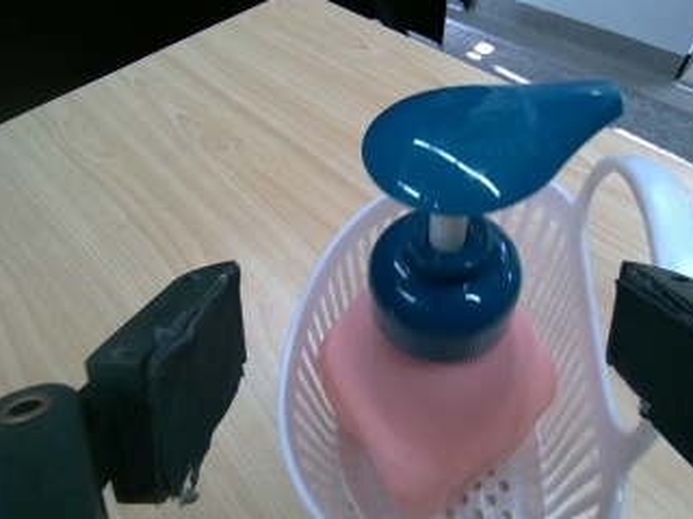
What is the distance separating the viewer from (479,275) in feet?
0.376

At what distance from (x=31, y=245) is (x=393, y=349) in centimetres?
28.3

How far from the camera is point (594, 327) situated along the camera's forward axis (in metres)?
0.138

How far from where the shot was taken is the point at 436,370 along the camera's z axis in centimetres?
12.9

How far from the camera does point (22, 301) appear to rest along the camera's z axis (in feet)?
0.946

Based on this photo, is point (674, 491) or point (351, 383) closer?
point (351, 383)

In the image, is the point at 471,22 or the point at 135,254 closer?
the point at 135,254

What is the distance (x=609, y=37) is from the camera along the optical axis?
135.6 cm

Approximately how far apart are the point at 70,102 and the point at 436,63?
309 mm

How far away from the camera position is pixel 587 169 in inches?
11.91

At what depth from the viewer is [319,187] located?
31.9cm

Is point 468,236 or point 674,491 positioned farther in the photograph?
point 674,491

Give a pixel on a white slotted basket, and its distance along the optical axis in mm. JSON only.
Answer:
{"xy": [321, 325], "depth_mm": 159}

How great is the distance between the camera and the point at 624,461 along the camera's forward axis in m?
0.107

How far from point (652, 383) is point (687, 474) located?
16.2cm

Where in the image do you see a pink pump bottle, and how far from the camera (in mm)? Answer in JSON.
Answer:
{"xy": [436, 416], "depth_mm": 131}

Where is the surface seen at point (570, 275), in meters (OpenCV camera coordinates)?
(0.082, 0.006, 0.165)

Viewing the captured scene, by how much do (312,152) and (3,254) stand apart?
20.8 centimetres

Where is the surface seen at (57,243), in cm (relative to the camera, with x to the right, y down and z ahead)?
(-18.4, -1.0, 31.4)
